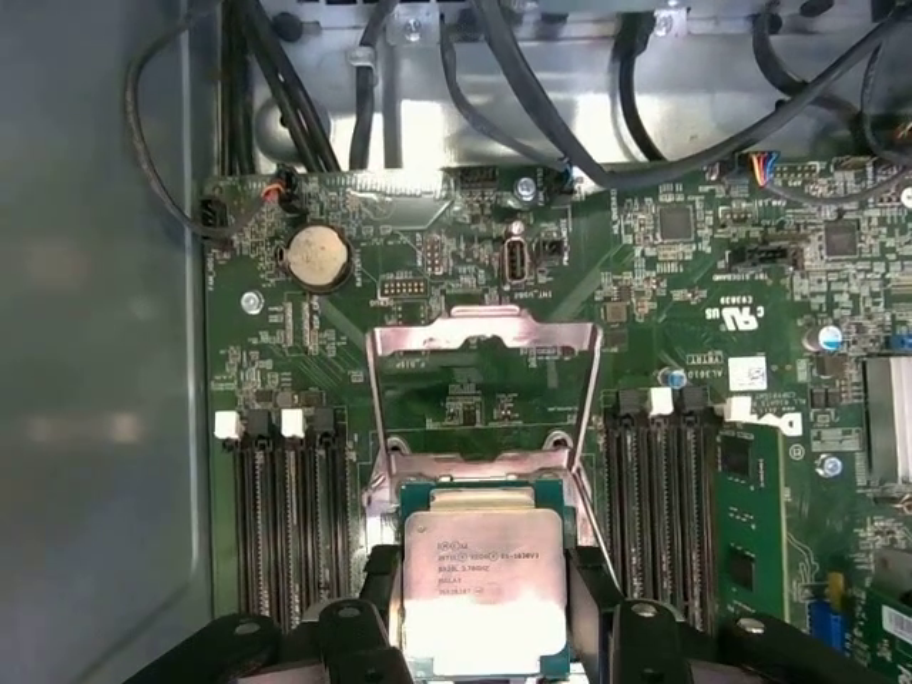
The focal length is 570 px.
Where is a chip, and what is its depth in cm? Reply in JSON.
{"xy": [841, 234], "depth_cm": 19.4}
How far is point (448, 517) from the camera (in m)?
0.154
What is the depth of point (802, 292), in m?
0.194
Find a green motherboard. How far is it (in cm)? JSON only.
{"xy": [743, 502], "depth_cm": 17.1}
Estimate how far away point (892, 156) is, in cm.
18.4
